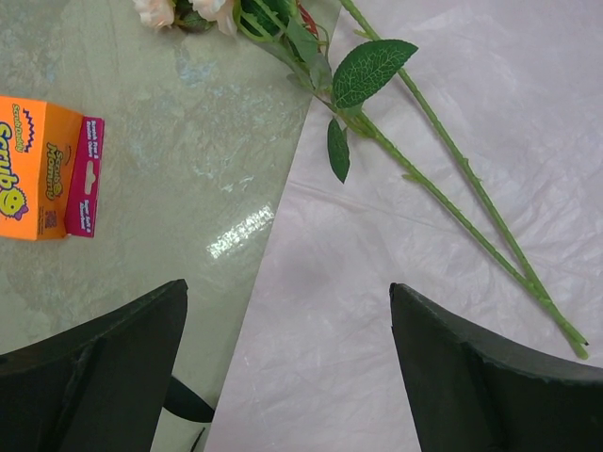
**Question:** Depth estimate for the surface at (487,105), please.
**Answer:** Approximately 10.9 inches

**Question:** distance the surface at (487,105) and the surface at (336,53)
**Answer:** Approximately 4.8 inches

**Question:** For this image, determine the depth of the surface at (204,217).
**Answer:** Approximately 11.8 inches

**Question:** From where this photo was taken, how far away is the surface at (295,50)?
**Answer:** Approximately 10.4 inches

**Question:** Please determine whether the surface at (153,293) is closer to the camera than the surface at (336,53). Answer yes or no.
**Answer:** Yes

